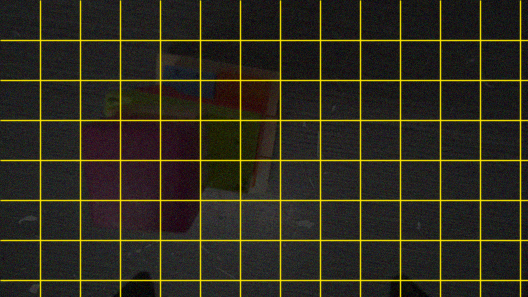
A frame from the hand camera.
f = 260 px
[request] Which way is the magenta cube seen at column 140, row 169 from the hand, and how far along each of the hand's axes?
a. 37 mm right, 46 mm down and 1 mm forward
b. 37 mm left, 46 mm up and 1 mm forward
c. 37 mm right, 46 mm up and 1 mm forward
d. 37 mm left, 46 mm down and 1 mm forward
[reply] b.
